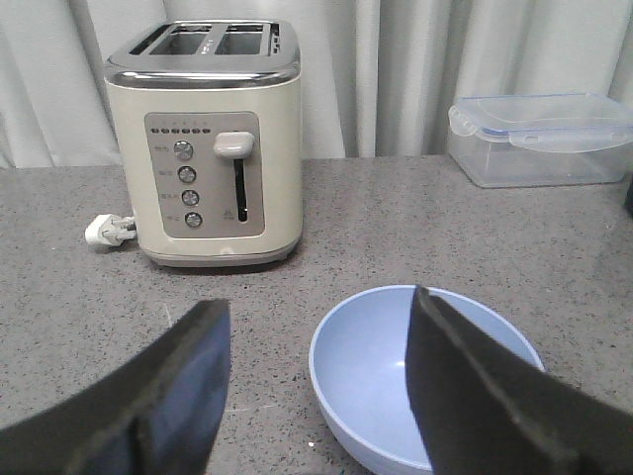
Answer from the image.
Operator: Report the depth value at the cream toaster. Tell me briefly.
Robot: I'd estimate 13.7 inches.
Operator: Do you know how wide the cream toaster is? Tell me briefly.
Robot: Maybe 5.5 inches.
Operator: Find the real distance, not the image one, between the blue bowl at (359,340) and the cream toaster at (205,94). Tell me briefly.
Robot: I get 8.1 inches.
